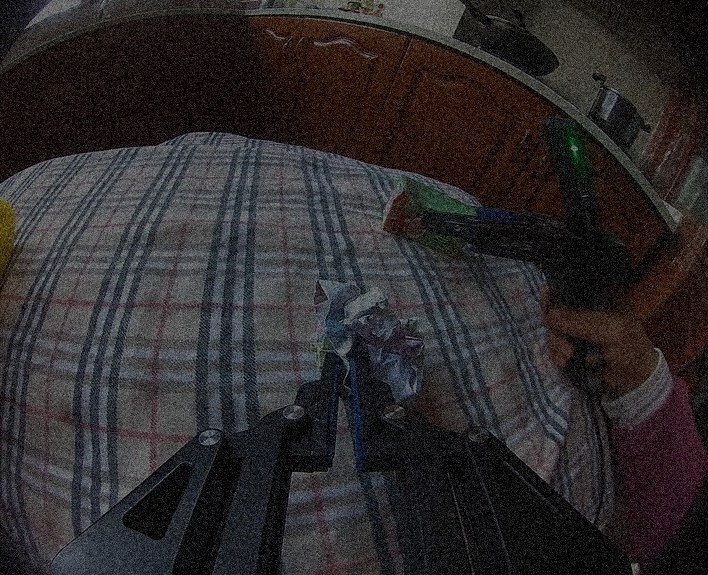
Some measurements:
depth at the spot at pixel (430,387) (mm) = 160
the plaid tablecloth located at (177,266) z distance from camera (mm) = 160
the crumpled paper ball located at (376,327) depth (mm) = 126
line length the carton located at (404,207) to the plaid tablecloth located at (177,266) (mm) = 189
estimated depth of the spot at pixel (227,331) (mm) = 143
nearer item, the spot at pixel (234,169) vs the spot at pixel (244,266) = spot at pixel (244,266)
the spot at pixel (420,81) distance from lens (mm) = 594
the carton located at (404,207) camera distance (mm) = 230
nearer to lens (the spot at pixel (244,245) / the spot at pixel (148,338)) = spot at pixel (148,338)
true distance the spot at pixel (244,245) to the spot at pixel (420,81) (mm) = 761
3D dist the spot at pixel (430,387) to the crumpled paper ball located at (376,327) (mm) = 69
